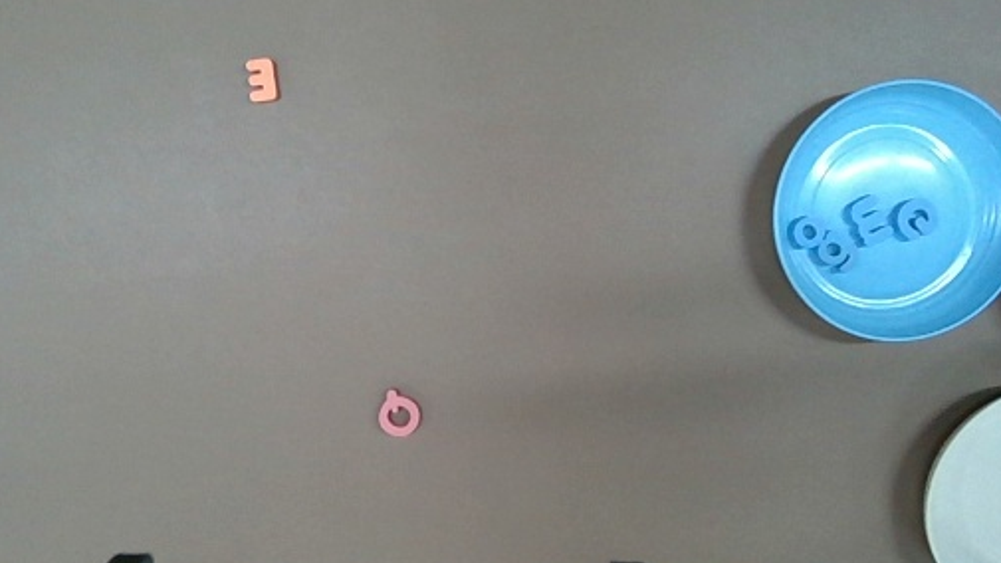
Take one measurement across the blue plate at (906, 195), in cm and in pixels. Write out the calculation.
Physical span ≈ 19.5 cm
Opposite edges: (903, 82), (903, 339)
Span in pixels = 339 − 82 = 257 px
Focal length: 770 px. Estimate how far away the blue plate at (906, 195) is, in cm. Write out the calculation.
Depth = focal length × physical span ÷ span in pixels = 770 × 19.5 ÷ 257 = 58.4 cm
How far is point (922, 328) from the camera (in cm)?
58.9
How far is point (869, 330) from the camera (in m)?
0.590
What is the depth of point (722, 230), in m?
0.606
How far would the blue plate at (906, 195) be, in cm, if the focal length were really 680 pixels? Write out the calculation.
Depth = focal length × physical span ÷ span in pixels = 680 × 19.5 ÷ 257 = 51.6 cm
